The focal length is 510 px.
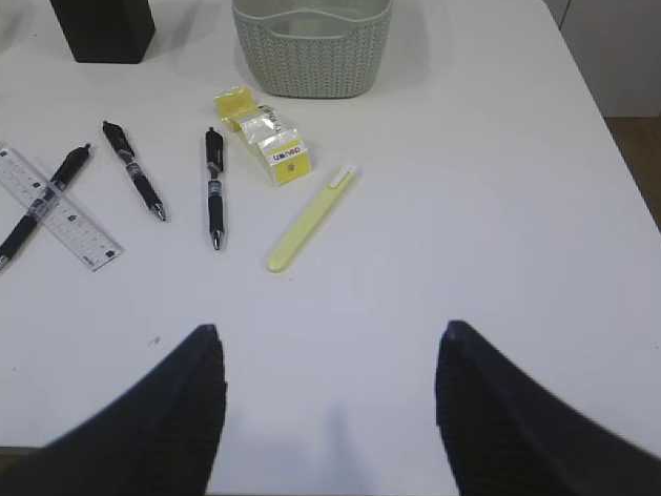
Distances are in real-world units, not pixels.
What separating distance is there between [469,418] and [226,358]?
284 millimetres

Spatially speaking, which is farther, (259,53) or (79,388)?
(259,53)

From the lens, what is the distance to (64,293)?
1.288ft

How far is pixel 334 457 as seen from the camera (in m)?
0.323

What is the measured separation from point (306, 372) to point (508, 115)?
0.330 metres

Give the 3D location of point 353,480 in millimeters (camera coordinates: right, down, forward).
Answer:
(14, 139, 315)

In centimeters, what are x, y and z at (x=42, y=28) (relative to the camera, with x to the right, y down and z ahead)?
(-34.3, -26.1, 61.2)

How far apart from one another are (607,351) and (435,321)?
118 mm

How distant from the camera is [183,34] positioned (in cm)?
60.2

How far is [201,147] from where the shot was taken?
0.488 metres

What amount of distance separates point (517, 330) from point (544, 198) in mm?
136

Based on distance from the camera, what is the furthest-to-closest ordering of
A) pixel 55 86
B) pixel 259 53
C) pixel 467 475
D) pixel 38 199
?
pixel 55 86
pixel 259 53
pixel 38 199
pixel 467 475

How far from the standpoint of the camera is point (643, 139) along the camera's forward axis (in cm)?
141.2

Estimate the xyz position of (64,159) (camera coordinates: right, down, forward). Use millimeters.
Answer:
(-246, -82, 479)

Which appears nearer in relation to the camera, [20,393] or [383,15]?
[20,393]

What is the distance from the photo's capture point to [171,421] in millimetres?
84

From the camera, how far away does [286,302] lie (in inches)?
15.25

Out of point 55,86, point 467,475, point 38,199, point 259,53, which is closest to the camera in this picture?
point 467,475

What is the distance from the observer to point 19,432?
0.333 metres

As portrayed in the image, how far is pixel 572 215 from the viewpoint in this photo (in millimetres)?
434

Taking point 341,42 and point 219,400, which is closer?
point 219,400

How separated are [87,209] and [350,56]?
0.273 meters

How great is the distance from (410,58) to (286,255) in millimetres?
302
